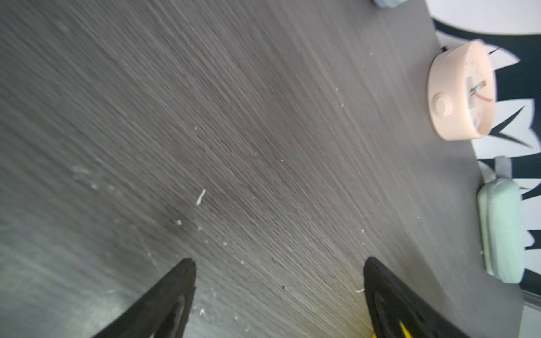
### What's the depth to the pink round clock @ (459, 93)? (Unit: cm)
Approximately 23.7cm

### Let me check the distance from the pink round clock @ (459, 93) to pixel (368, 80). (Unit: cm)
Approximately 14.1cm

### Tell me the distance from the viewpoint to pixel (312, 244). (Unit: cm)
Approximately 15.7cm

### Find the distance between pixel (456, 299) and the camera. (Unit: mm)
Approximately 308mm

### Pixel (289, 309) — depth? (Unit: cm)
Approximately 14.6cm

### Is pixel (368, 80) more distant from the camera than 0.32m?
No

